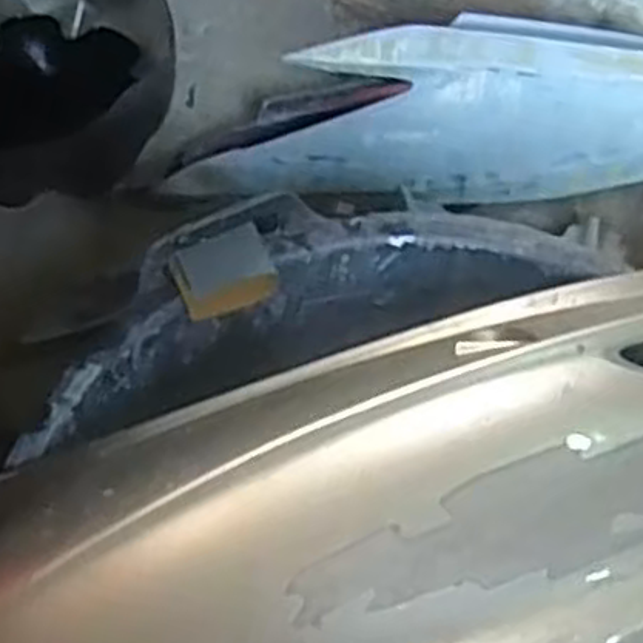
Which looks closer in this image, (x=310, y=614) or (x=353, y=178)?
(x=310, y=614)

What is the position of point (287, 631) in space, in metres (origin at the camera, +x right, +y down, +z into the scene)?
(-0.015, 0.136, 0.451)

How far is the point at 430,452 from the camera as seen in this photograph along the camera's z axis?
0.489 m

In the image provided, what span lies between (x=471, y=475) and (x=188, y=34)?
69.9 cm

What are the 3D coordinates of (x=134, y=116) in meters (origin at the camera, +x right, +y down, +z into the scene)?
(-0.157, -0.172, 0.870)

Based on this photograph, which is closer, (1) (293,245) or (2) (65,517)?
(2) (65,517)

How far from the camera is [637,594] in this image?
0.487m

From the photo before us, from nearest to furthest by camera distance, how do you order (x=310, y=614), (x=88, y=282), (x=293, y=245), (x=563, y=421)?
(x=310, y=614) → (x=563, y=421) → (x=293, y=245) → (x=88, y=282)

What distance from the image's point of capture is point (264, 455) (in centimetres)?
48.5

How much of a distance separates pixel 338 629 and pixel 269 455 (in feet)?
0.280

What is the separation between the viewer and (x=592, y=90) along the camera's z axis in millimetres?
877

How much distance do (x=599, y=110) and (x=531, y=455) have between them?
48.1 centimetres

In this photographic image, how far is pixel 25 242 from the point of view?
0.877 meters

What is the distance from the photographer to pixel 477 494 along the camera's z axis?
0.485 m

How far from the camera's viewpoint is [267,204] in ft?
1.991

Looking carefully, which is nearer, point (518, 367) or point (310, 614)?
point (310, 614)

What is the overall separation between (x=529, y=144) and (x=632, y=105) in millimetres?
91

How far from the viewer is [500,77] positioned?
865 millimetres

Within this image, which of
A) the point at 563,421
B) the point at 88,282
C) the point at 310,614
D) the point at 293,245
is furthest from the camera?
the point at 88,282

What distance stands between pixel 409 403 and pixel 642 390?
0.390 feet

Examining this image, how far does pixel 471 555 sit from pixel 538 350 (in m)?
0.114

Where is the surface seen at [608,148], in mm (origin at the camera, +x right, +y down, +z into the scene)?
(251, -151, 919)

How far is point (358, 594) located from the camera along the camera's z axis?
458mm
